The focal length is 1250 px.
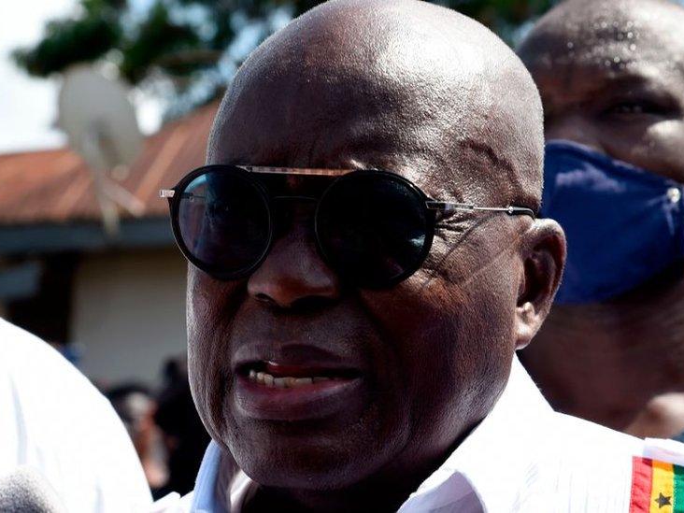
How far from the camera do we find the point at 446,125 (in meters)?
1.80

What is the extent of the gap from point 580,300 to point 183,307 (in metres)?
8.80

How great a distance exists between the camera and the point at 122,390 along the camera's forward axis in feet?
25.3

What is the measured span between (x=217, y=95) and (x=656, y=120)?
56.6ft

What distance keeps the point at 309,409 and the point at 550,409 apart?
47 cm

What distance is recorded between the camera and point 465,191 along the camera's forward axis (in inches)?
71.1

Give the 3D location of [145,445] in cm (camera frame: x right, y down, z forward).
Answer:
(-113, 109, 722)

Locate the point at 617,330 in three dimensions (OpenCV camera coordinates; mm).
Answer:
(674, 181, 3056)

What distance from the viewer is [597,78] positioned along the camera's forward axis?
9.92 ft

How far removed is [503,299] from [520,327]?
0.10 metres

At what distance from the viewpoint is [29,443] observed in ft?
6.50

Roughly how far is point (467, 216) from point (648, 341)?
1.38 metres

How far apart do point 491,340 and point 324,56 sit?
483 millimetres

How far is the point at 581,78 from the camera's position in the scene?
9.98ft

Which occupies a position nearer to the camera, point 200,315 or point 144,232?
point 200,315

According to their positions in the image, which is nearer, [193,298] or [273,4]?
[193,298]

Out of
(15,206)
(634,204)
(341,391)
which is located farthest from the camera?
(15,206)

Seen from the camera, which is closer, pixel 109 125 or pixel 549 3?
pixel 109 125

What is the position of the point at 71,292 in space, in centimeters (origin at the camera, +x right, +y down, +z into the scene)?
(-275, 36, 1272)

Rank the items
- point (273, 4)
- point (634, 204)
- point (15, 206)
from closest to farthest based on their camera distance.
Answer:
point (634, 204), point (15, 206), point (273, 4)

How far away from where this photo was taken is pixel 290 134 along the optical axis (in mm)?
1792

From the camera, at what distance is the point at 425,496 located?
174cm

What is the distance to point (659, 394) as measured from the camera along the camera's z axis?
299 centimetres
